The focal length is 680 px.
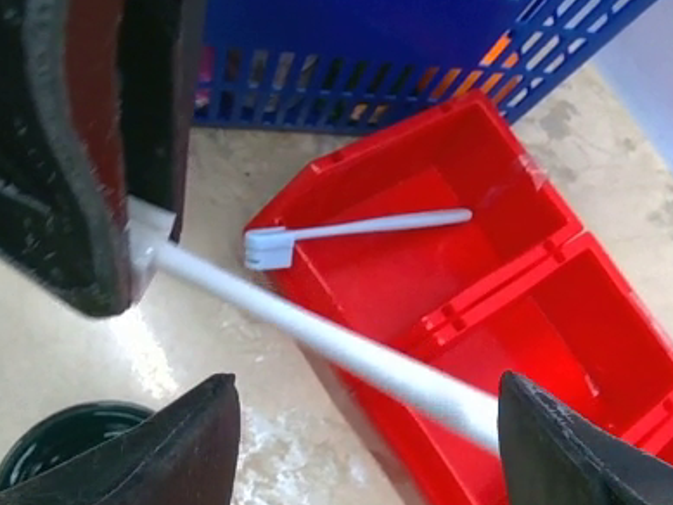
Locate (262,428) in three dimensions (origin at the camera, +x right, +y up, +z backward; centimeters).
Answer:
(-4.4, -10.5, -40.5)

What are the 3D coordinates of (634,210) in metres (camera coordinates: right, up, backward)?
(0.250, 0.036, -0.561)

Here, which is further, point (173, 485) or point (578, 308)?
point (578, 308)

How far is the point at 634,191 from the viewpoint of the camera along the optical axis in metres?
0.570

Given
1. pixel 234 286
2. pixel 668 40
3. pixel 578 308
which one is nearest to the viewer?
pixel 234 286

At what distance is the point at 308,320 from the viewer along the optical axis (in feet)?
0.499

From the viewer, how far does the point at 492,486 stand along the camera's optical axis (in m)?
0.420

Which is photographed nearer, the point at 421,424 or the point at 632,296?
the point at 421,424

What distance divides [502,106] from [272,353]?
23.8 centimetres

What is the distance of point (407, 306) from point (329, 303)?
0.254 ft

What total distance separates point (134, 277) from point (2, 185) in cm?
3.4

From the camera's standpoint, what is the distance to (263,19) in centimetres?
38.0

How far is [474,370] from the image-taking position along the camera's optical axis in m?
0.453

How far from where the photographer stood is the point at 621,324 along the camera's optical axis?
429 mm

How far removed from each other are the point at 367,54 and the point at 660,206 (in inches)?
12.22

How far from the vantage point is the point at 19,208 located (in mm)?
122

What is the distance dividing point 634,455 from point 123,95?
10.5 centimetres

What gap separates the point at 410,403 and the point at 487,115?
1.081 ft

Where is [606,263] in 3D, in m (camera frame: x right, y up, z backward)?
(0.172, -0.007, -0.424)

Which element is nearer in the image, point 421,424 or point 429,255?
point 421,424

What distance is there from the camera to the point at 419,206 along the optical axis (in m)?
0.500

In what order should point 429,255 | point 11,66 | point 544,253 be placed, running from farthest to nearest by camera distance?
point 429,255 → point 544,253 → point 11,66

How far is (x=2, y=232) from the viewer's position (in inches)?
5.09
